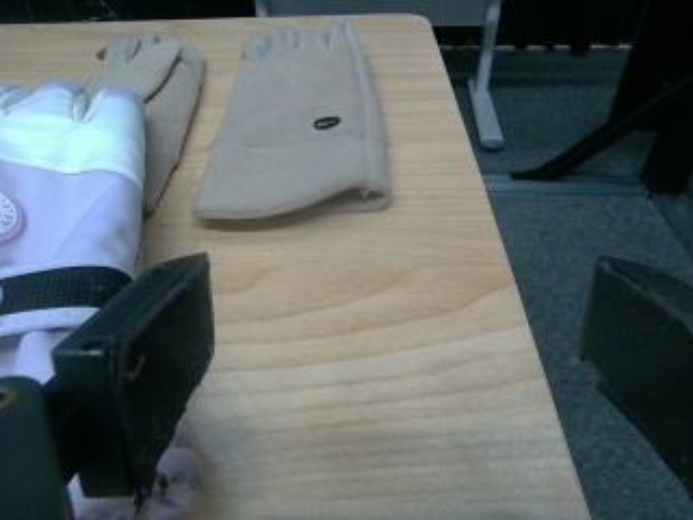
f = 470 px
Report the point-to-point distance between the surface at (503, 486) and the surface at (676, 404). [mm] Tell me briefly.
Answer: About 62 mm apart.
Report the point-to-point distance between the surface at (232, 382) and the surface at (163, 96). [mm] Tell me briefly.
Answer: About 211 mm apart.
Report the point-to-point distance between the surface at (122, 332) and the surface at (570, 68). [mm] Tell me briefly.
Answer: About 2312 mm apart.
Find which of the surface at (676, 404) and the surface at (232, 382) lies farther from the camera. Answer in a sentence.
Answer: The surface at (232, 382) is deeper.
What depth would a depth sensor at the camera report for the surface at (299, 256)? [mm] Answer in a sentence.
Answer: It's 188 mm away.
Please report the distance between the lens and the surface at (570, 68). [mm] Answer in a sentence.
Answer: It's about 1985 mm away.
